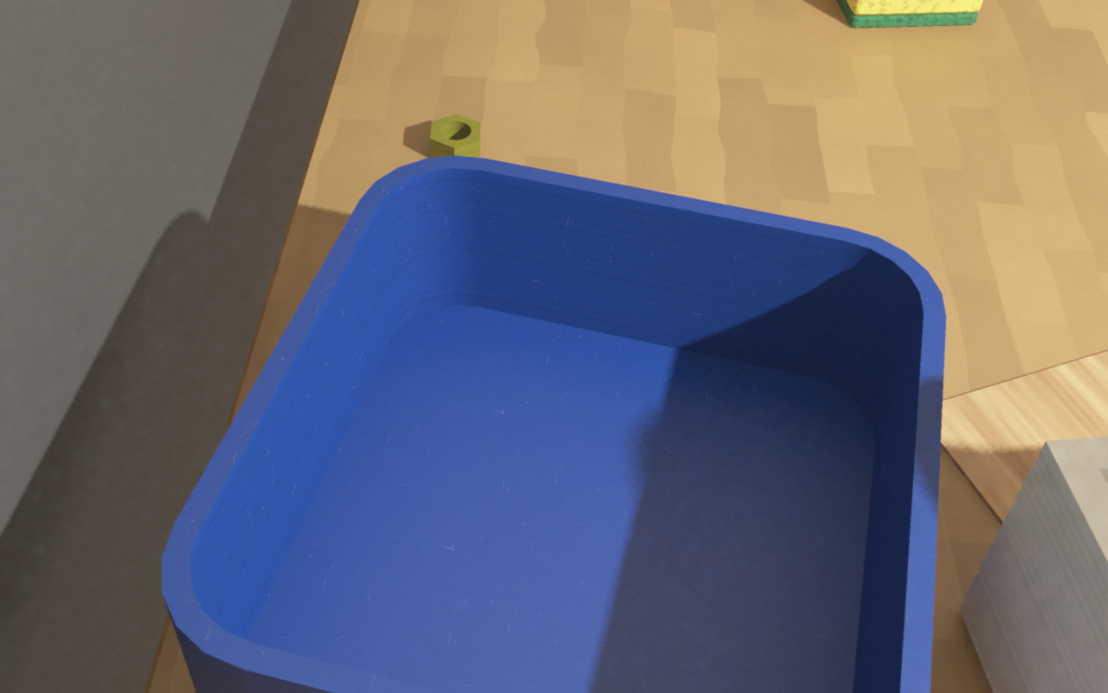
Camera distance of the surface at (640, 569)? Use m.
0.355 m
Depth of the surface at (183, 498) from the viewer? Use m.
0.503 m
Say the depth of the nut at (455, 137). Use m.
0.493 m
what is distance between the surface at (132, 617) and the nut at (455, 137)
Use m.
0.219 m
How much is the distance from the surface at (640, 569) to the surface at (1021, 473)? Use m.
0.128 m
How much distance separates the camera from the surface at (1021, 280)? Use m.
0.453 m
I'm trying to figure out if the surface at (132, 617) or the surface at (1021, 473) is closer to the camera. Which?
The surface at (1021, 473)
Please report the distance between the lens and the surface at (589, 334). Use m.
0.420 m
